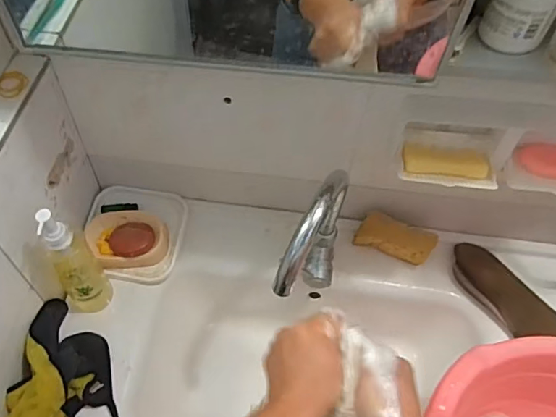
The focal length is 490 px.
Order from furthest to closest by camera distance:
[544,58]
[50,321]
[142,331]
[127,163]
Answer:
[127,163], [142,331], [50,321], [544,58]

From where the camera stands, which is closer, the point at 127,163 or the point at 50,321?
the point at 50,321

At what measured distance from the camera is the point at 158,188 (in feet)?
2.88

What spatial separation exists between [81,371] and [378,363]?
1.488ft

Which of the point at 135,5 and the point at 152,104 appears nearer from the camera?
the point at 152,104

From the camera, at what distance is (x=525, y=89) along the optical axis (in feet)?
1.98

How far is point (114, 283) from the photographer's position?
2.532 ft

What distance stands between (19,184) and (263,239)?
42.2 centimetres

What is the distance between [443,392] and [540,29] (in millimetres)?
387

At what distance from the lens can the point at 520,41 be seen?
0.49 metres

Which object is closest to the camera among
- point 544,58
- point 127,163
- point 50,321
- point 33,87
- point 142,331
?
point 544,58

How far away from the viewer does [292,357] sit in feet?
1.46

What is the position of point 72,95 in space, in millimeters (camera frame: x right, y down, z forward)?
(-328, -180, 765)

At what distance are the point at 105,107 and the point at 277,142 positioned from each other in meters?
0.29

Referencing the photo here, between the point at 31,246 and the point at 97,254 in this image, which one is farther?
the point at 97,254

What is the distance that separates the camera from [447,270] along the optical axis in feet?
2.66

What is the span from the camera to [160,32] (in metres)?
1.03

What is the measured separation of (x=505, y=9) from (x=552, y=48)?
0.06 metres

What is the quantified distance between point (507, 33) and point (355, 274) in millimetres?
423

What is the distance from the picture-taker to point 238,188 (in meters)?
0.85

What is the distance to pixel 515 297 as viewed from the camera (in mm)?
779

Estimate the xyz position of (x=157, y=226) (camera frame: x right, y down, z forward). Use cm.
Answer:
(-19.7, 3.0, 78.2)

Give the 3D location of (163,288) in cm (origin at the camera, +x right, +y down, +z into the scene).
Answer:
(-19.5, 13.6, 81.0)
